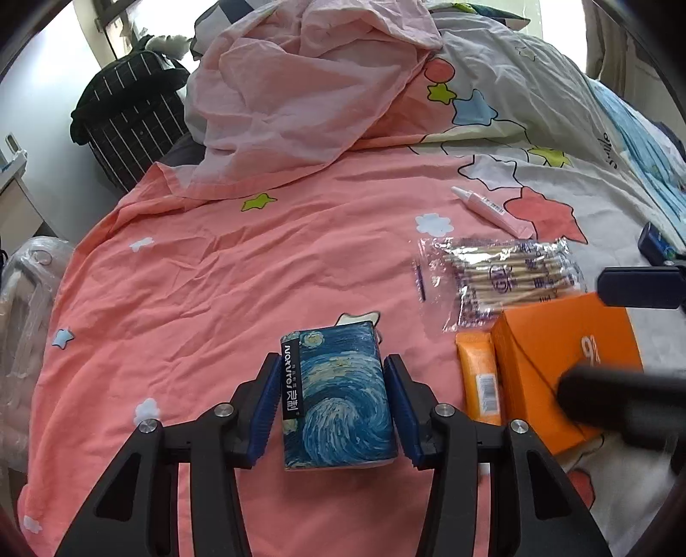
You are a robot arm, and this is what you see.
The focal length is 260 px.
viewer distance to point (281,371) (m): 0.108
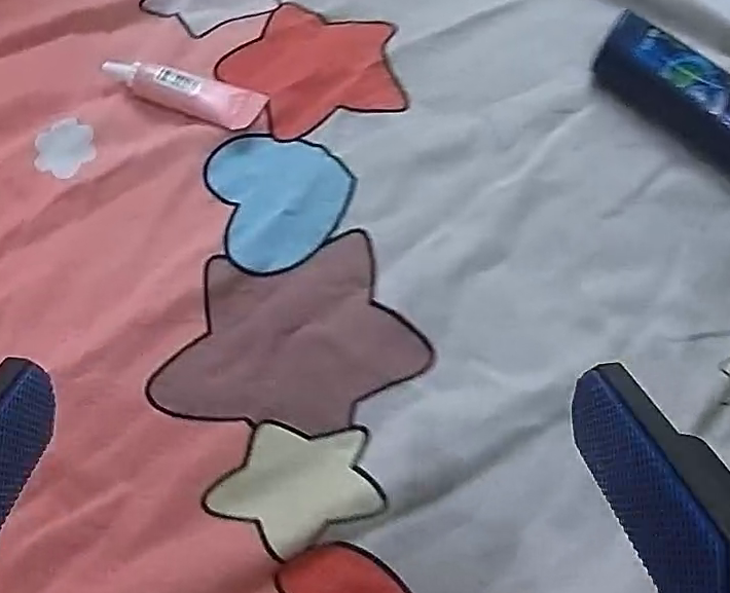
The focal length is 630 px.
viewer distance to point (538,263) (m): 0.239
